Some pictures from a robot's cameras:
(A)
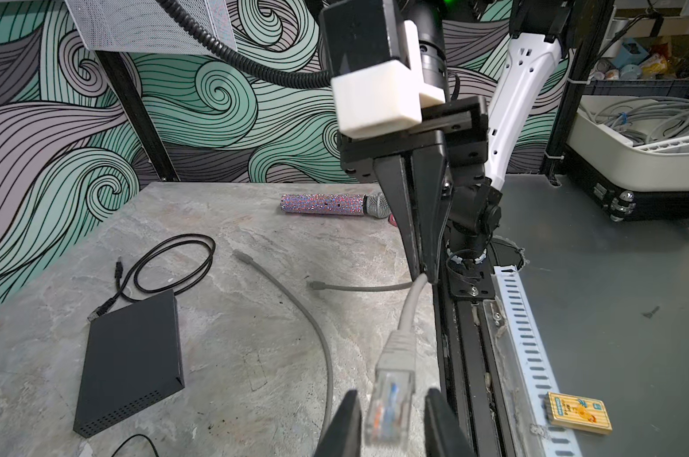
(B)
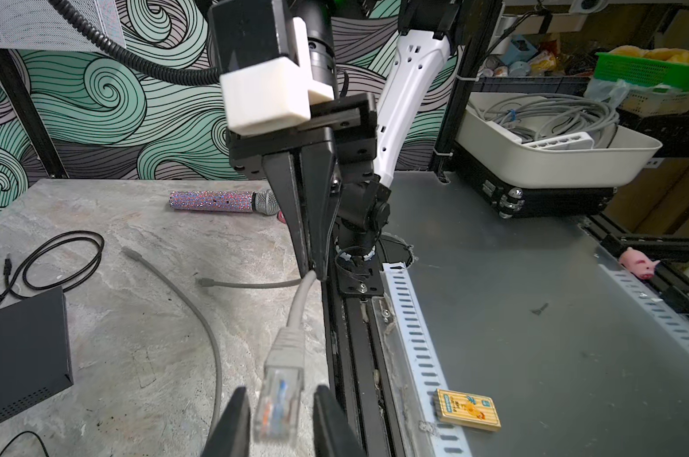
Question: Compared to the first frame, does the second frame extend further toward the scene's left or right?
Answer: right

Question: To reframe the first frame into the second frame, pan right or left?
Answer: right

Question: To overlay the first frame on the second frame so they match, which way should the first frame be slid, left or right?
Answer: left

